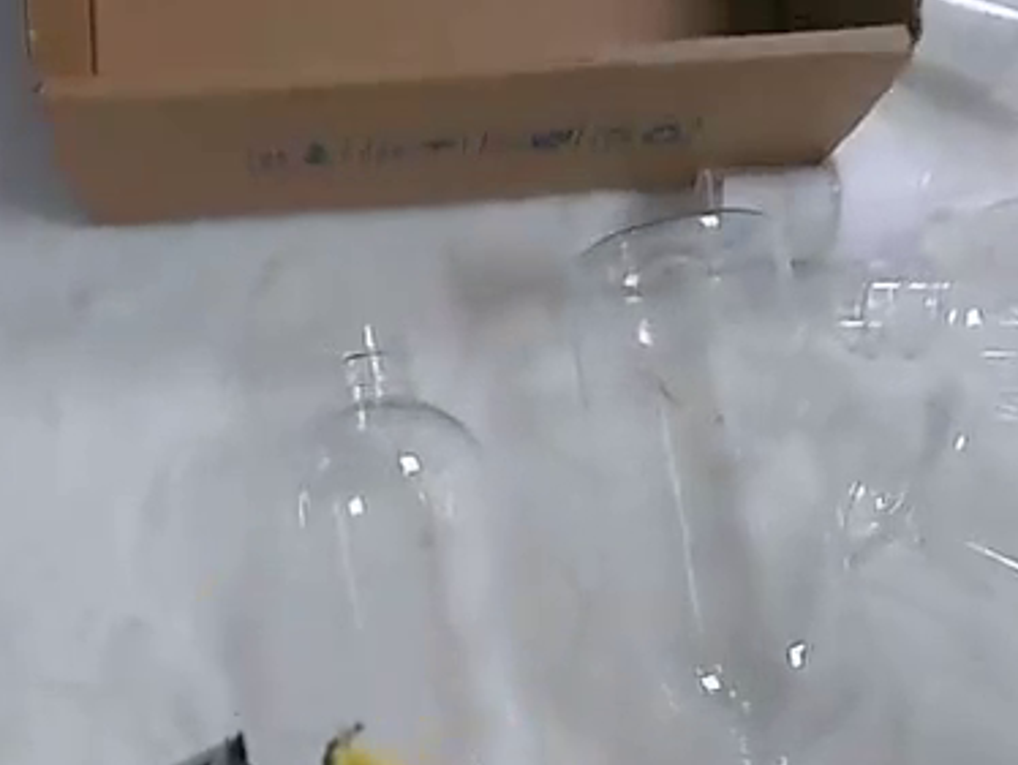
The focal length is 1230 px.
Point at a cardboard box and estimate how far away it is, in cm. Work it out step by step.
Location: (469, 134)
Edges: (31, 55), (910, 55)
Span in the image = 910 − 31 = 879 px
Real span ≈ 16.3 cm
Depth = focal length × real span / span in the image = 1230 × 16.3 / 879 = 22.8 cm
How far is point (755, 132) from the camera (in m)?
0.256
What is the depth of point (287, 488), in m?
0.261
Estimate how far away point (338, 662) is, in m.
0.255
